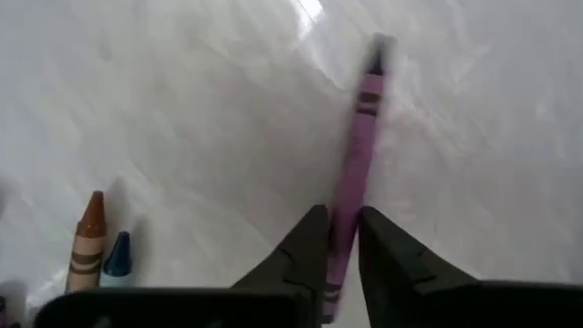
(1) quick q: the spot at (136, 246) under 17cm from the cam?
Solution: Yes
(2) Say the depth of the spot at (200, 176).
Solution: Approx. 9.9cm
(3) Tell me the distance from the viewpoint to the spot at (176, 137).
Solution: Approx. 9.6cm
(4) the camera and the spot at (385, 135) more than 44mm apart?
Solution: Yes
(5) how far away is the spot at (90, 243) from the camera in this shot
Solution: Approx. 9.5cm
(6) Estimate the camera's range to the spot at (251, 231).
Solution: Approx. 10.4cm
